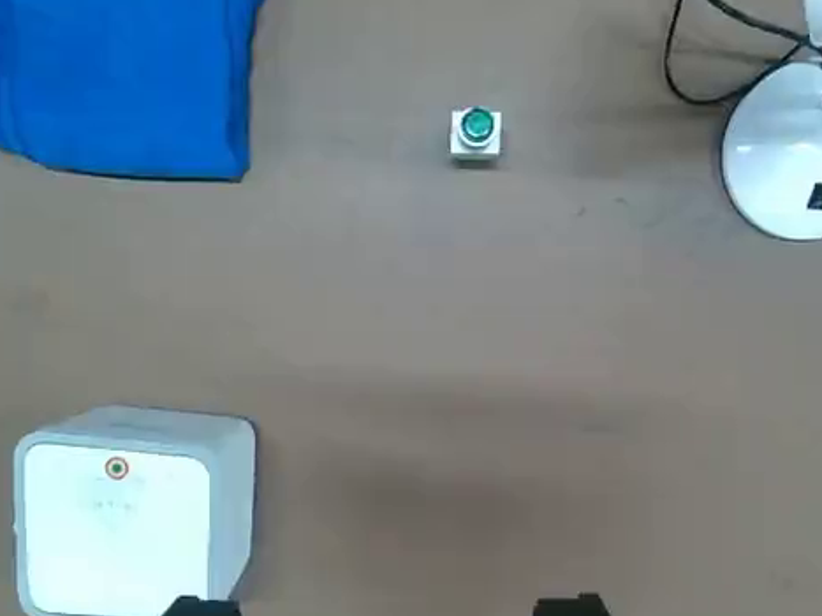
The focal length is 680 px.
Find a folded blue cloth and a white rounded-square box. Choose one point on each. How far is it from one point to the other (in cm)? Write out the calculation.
Folded blue cloth: at (118, 62), depth ~ 51.1 cm
White rounded-square box: at (129, 514), depth ~ 48.9 cm
Gap in the image plane ~ 33.9 cm
Depth gap = 51.1 - 48.9 = 2.2 cm
Total distance = sqrt(gap in the image plane**2 + depth gap**2) = sqrt(33.9**2 + 2.2**2) = 34.0 cm
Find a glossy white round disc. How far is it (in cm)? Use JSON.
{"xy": [782, 152], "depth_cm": 53.6}
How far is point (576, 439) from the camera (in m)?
0.60
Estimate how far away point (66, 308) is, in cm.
57.7
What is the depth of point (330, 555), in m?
0.62
